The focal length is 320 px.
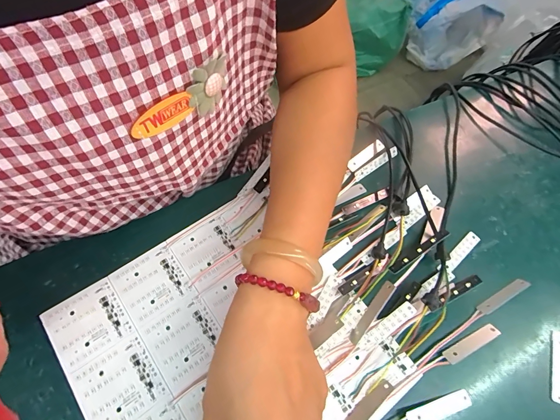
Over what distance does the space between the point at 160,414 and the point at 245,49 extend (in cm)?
27.8

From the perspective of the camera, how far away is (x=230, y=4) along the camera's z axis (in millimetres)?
193

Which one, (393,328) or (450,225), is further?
(450,225)

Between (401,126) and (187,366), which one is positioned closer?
(187,366)

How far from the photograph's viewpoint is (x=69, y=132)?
0.569ft

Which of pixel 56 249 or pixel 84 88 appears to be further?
pixel 56 249

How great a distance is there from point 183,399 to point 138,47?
0.809 feet

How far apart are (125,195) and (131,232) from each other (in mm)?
84

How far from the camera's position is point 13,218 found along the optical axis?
0.700 ft

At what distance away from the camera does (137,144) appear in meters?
0.199

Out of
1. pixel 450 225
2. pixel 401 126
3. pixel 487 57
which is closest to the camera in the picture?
pixel 450 225

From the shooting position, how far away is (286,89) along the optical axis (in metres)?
0.311

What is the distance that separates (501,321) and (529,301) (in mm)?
37

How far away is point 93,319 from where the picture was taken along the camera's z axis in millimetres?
272

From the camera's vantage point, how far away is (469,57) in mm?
1445

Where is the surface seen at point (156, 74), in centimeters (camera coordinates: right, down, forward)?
(-6.8, -7.5, 17.9)

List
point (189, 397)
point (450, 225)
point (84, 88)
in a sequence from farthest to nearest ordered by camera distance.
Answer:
point (450, 225)
point (189, 397)
point (84, 88)

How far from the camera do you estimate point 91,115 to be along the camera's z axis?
0.174 metres

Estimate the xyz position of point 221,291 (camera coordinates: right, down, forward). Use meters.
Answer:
(-0.052, 0.073, 0.290)

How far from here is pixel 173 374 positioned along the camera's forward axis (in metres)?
0.260

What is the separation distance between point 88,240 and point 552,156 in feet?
1.691

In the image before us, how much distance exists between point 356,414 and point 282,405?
0.095 metres

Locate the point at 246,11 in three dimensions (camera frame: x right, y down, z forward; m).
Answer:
(-0.022, -0.128, 0.209)
